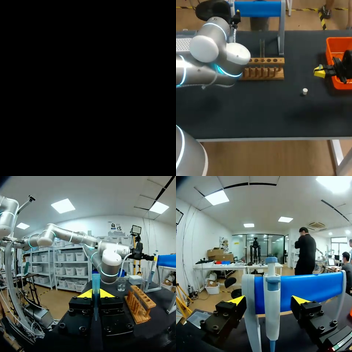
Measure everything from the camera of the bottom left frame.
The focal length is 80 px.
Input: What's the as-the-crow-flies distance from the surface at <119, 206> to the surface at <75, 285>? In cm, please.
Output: Roughly 271.2 centimeters.
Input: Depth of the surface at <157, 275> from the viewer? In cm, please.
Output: Estimated at 191.3 centimeters.
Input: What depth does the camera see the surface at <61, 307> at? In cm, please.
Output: Close to 145.6 centimeters.
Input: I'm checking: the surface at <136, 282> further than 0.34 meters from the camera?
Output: yes
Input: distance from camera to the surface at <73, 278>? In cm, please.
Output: It's roughly 255.1 centimeters from the lens.
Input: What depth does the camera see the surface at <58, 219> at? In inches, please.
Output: It's about 103.8 inches away.
